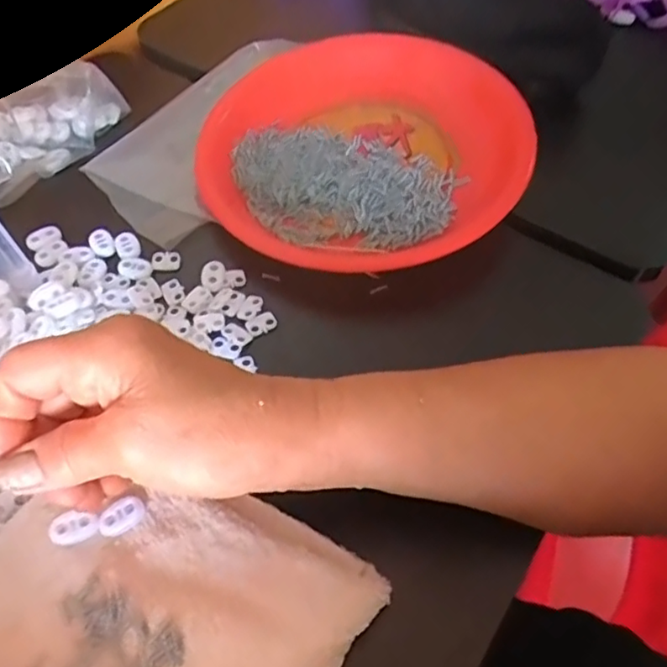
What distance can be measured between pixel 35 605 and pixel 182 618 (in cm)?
6.8

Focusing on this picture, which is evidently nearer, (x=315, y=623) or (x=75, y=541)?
(x=315, y=623)

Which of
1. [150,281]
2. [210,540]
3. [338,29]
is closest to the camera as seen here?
[210,540]

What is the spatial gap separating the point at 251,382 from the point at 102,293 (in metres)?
0.19

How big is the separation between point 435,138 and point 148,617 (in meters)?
0.36

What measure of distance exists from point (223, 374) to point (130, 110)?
336 mm

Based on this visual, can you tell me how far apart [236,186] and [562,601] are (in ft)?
1.93

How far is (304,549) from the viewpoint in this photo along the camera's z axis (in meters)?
0.29

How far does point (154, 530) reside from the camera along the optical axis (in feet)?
0.97

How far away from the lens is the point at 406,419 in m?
0.26

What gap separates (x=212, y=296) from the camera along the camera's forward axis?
390mm

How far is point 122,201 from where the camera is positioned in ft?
1.42

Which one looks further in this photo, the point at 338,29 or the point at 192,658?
the point at 338,29

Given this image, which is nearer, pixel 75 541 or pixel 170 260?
pixel 75 541

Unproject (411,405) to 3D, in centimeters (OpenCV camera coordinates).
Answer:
(3.2, 3.0, 25.7)

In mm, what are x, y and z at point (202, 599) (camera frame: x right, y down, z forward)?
(-57, 117, 274)

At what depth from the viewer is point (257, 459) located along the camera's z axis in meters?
0.23

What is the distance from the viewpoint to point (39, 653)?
267 millimetres

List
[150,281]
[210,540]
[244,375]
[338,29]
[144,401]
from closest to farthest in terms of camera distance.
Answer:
[144,401]
[244,375]
[210,540]
[150,281]
[338,29]

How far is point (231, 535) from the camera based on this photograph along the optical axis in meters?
0.29

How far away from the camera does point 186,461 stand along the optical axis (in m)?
0.23

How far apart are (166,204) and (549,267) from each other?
269mm

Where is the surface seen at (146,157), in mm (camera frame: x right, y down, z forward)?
(-137, -129, 459)
